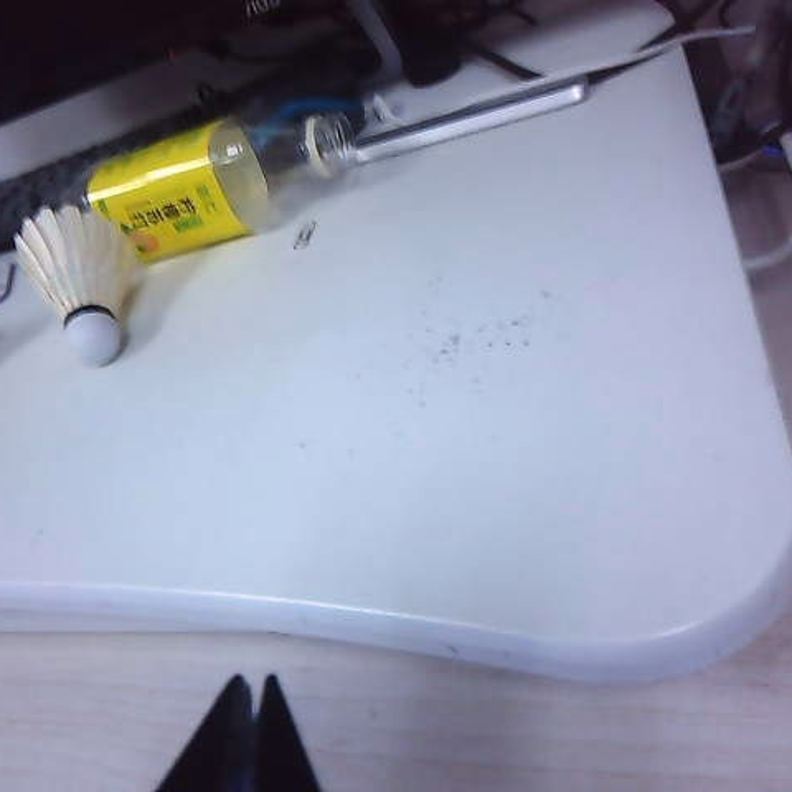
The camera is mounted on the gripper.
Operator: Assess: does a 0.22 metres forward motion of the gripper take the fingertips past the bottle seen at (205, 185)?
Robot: No
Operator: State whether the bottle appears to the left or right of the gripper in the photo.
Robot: Left
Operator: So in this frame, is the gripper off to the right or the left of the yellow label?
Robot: Right
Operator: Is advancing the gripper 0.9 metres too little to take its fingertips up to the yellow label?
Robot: No
